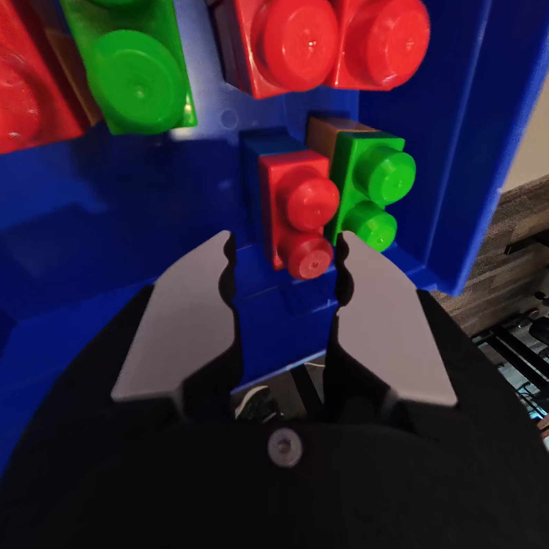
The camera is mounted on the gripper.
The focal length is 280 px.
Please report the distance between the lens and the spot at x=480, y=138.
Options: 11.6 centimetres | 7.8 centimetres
11.6 centimetres
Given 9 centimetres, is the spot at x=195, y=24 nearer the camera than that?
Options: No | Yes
No
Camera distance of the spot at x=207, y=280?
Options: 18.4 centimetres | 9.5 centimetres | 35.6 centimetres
9.5 centimetres
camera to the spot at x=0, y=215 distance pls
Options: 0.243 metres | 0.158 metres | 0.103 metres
0.158 metres
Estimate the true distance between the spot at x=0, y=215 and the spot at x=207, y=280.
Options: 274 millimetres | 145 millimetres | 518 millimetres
145 millimetres
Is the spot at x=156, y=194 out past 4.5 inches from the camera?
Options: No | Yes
Yes
